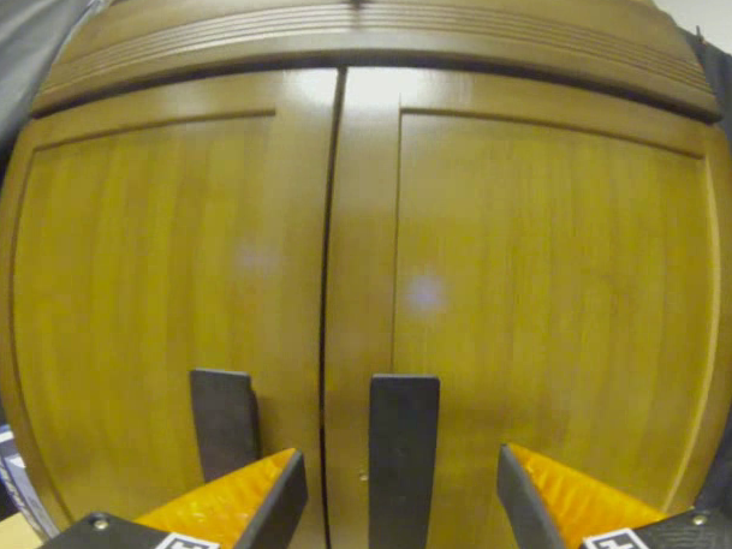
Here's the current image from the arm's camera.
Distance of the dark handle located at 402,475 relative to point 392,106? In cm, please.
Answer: 20.9 cm
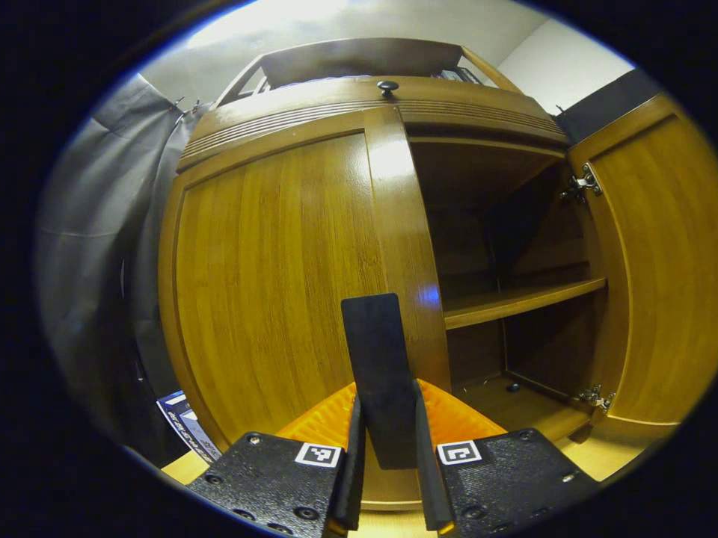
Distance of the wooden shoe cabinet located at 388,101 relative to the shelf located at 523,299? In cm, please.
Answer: 29.7 cm
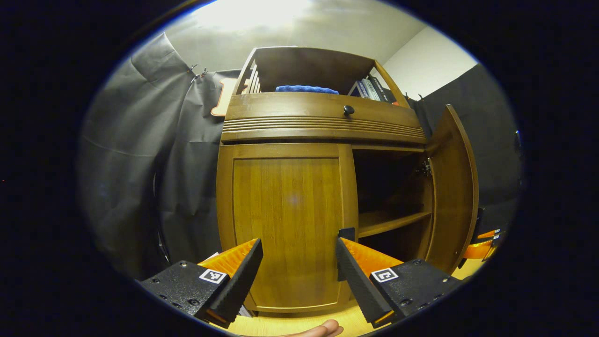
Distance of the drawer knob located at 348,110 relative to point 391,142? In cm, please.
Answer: 14.1 cm
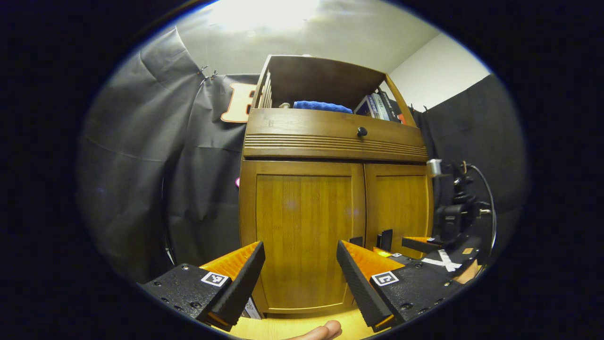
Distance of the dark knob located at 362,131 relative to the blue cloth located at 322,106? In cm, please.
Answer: 14.5 cm
